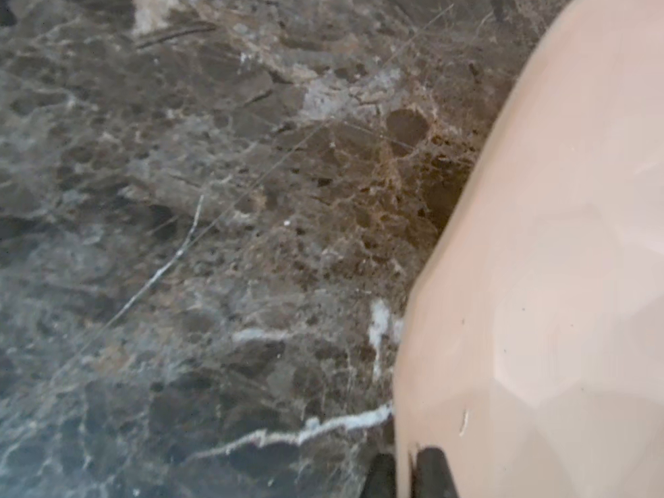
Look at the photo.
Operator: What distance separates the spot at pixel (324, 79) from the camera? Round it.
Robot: 6 inches or so.
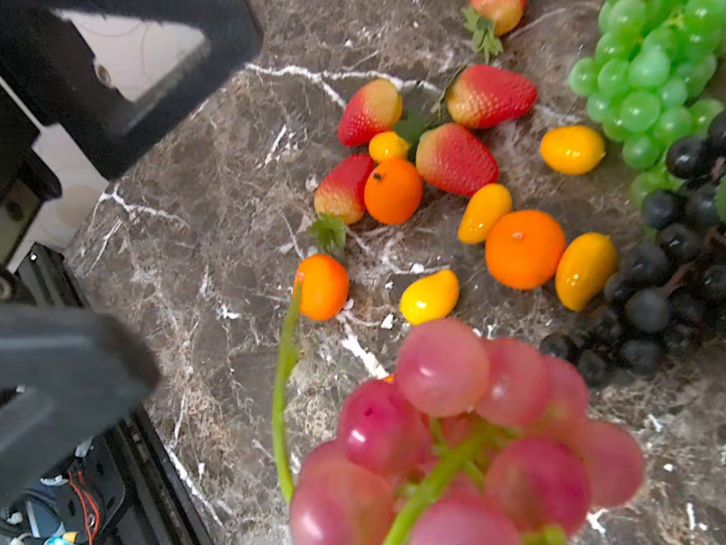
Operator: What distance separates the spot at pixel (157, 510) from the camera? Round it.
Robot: 16 inches or so.
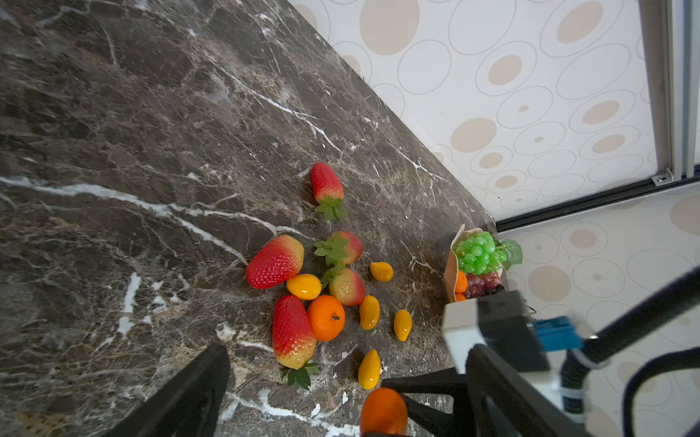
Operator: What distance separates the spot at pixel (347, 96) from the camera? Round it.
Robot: 18 inches or so.
